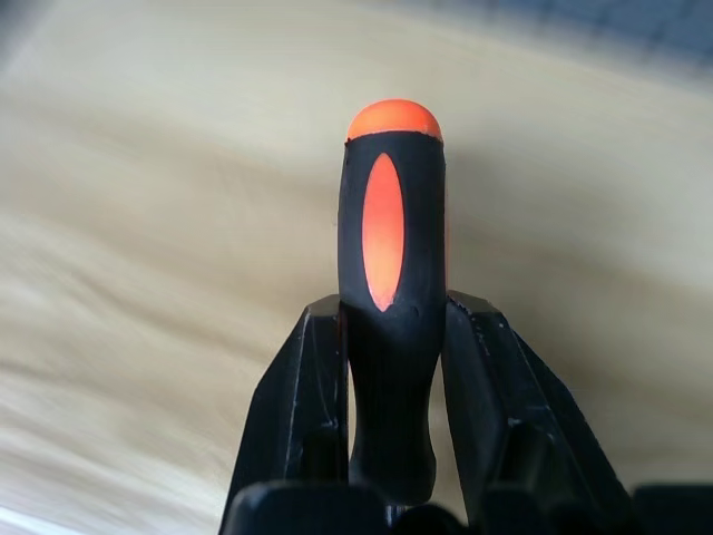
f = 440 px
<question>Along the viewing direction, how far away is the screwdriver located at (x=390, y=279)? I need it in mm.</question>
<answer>91 mm, roughly.</answer>
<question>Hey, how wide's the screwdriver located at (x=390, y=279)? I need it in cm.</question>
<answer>Around 2.2 cm across.</answer>
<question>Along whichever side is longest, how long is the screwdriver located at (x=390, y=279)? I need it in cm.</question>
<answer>I'd say 8.9 cm.</answer>
